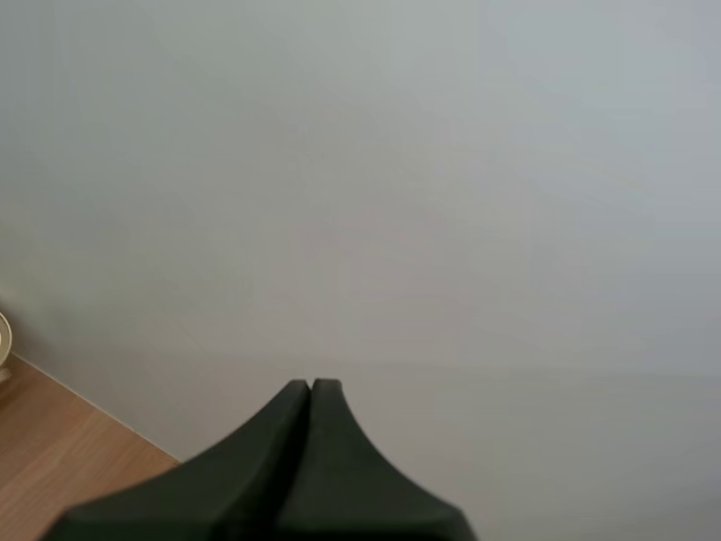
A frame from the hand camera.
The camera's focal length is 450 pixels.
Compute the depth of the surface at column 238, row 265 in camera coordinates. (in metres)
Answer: about 0.435 m
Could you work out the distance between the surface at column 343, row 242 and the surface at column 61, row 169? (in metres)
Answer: about 0.300 m
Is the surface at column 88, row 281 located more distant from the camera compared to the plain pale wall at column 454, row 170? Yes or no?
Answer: yes
